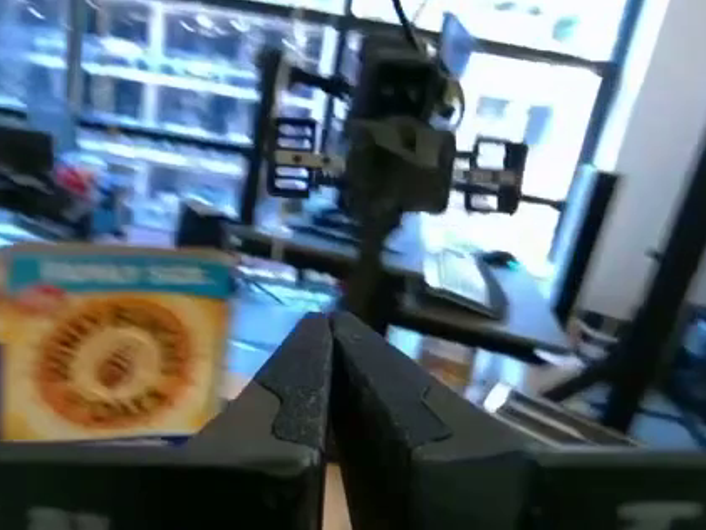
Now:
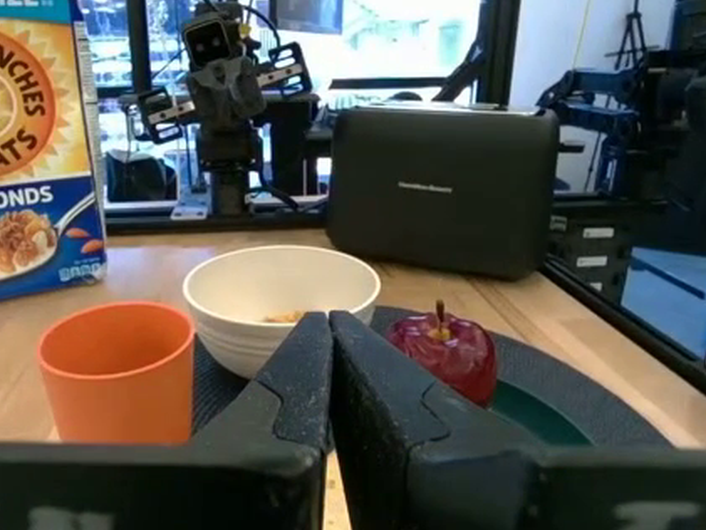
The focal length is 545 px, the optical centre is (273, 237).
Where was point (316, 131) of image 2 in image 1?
[412, 306]
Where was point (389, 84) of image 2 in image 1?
hidden
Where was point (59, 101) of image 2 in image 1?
[195, 364]
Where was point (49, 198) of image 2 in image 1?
hidden
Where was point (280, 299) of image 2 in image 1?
out of view
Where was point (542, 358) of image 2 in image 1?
out of view
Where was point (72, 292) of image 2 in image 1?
out of view
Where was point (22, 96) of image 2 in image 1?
[162, 359]
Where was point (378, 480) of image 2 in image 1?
on the gripper
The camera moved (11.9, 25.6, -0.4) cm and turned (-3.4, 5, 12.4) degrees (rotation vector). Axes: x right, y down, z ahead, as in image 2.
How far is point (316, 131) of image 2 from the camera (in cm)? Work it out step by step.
Match in image 1: (412, 306)
Lens distortion: small
Without the rotation = (412, 306) rotated by (3.4, -5, -12.4) degrees = (370, 247)
Disparity in y = 247 - 131 = 116 px
Pixels from centre = 247 - 237 = 10 px
Depth = (focal length × move down - pixels from centre × move ahead) / disparity = (545 × 25.6 - 10 × (-0.4)) / 116 = (13952 - (-4)) / 116 = 13956 / 116 = 120.3 cm
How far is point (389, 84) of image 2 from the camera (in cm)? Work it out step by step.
Match in image 1: hidden, so can't triangulate
Depth ≈ 357.2 cm
